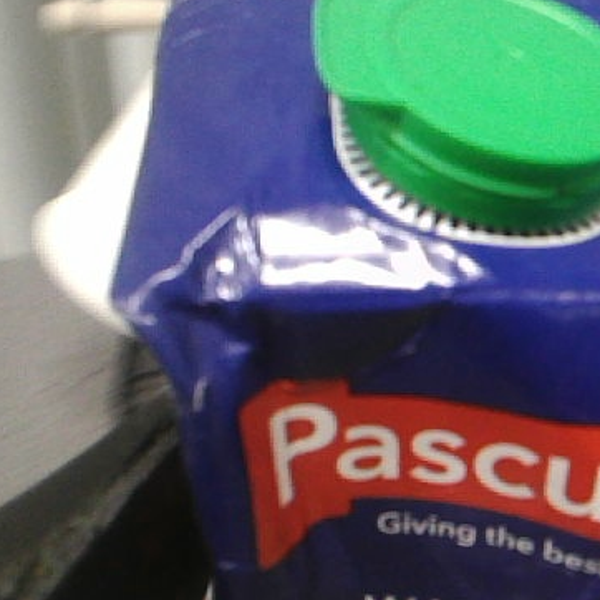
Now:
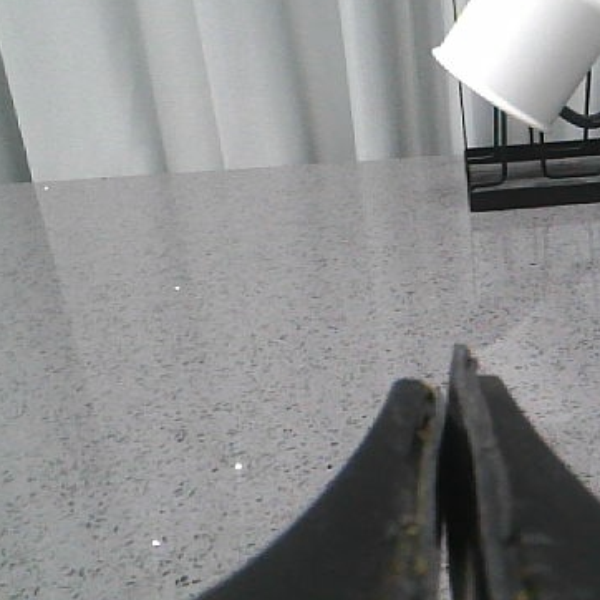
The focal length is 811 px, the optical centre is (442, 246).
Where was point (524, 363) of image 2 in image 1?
out of view
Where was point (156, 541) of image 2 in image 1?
out of view
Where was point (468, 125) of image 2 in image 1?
hidden
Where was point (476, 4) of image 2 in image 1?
[95, 161]
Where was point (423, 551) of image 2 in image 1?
on the gripper
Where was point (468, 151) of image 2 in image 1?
hidden
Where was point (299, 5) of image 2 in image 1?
out of view
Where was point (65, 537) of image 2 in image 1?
out of view
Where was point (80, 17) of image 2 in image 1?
out of view
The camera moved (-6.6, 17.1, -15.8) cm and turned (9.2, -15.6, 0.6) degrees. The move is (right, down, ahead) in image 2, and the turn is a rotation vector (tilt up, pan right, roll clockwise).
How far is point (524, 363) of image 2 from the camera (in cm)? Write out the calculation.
Match in image 1: out of view, so can't triangulate
Depth by eye: about 34.5 cm
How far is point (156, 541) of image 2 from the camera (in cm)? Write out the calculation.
Match in image 1: out of view, so can't triangulate
Depth by eye: about 25.7 cm
